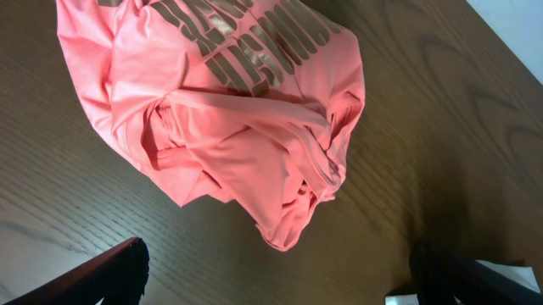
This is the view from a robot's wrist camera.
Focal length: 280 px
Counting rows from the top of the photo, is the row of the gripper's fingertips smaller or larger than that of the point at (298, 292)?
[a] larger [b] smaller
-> b
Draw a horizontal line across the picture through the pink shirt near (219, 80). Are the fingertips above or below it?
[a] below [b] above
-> a
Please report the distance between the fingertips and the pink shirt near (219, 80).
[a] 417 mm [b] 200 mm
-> b
